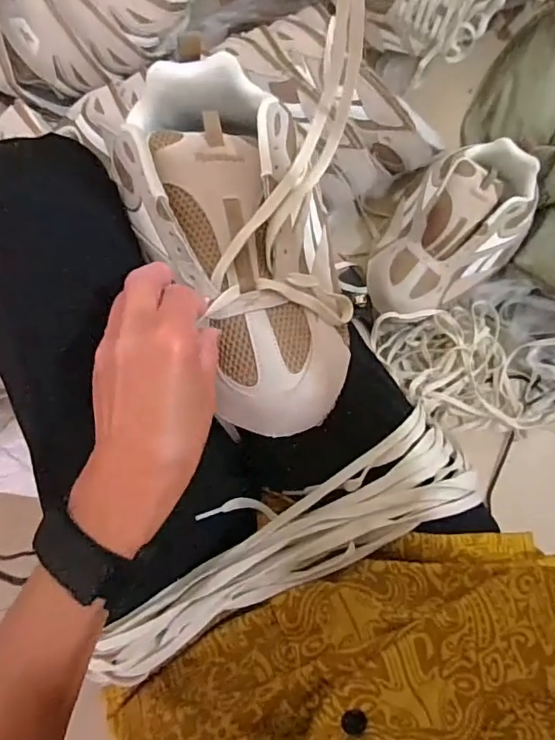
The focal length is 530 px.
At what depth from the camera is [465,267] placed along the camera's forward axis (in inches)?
26.81

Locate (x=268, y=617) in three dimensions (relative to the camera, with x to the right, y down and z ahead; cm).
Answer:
(-0.5, 15.7, 33.7)

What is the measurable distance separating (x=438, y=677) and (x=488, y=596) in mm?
58

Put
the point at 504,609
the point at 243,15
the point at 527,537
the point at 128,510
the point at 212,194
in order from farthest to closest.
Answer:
the point at 243,15 → the point at 527,537 → the point at 212,194 → the point at 504,609 → the point at 128,510

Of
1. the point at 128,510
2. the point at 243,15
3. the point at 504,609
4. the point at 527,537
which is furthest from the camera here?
the point at 243,15

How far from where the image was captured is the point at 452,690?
10.68 inches

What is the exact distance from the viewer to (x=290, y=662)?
1.049 feet

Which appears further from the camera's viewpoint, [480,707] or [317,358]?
[317,358]

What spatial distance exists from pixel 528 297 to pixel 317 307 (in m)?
0.457

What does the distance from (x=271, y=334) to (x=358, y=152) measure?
0.408 metres

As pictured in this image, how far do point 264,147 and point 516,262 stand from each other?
1.608ft

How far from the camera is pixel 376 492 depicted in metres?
0.355

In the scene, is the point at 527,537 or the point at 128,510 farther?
the point at 527,537

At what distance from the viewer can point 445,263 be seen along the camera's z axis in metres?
0.675

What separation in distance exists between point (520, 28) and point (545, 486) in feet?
2.079

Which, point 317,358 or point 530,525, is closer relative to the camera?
point 317,358

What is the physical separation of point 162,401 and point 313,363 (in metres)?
0.117

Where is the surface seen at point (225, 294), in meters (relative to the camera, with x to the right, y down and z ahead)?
(-0.032, -0.047, 0.333)

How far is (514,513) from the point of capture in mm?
727

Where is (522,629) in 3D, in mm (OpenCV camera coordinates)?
(132, 140, 289)

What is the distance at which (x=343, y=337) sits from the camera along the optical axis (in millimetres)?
371

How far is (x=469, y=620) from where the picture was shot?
302mm

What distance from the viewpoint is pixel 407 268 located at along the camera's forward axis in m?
0.672
